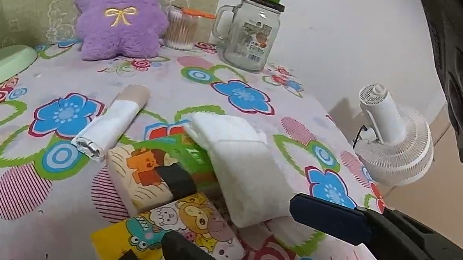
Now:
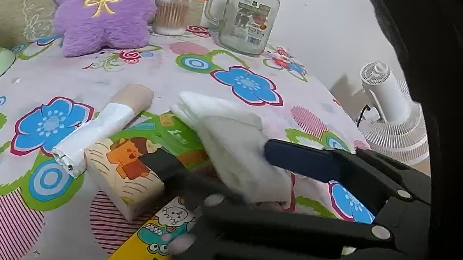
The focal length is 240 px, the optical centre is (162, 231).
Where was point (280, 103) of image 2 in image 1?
[272, 113]
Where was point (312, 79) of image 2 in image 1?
[308, 97]
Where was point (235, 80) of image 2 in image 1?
[233, 92]
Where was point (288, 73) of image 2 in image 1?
[284, 89]
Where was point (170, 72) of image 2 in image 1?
[175, 80]
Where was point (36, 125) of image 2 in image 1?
[53, 114]
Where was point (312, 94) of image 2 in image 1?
[305, 109]
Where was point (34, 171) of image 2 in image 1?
[48, 149]
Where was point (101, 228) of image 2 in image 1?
[99, 196]
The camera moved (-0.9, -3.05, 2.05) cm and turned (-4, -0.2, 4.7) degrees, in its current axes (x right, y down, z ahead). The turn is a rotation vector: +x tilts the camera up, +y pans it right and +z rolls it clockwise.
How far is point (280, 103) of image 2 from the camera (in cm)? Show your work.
In image 1: (272, 113)
Lens distortion: too large to triangulate
Depth by eye: about 22.1 cm
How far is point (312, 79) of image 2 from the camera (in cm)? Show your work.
In image 1: (308, 97)
Lens distortion: too large to triangulate
Depth by eye: about 27.5 cm
